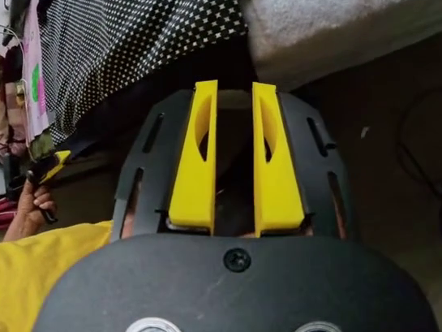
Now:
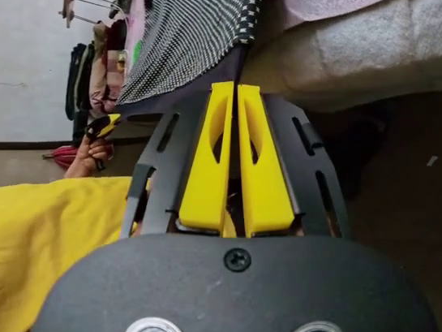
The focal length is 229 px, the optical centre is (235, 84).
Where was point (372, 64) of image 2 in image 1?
[326, 24]
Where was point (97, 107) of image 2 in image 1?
[4, 153]
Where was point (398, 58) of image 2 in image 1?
[354, 11]
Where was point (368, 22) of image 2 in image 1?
out of view
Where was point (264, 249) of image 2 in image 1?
on the gripper
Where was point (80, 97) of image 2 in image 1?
out of view
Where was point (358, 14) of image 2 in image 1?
out of view
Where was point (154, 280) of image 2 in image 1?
on the gripper
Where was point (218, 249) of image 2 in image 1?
on the gripper
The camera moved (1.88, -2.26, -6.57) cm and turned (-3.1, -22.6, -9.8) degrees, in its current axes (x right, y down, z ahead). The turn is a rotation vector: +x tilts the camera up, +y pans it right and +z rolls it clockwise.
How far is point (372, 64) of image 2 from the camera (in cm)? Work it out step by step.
In image 1: (326, 24)
Lens distortion: too large to triangulate
Depth by eye ≈ 21.1 cm
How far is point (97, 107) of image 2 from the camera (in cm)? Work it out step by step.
In image 1: (4, 153)
Lens distortion: too large to triangulate
Depth by eye ≈ 120.3 cm
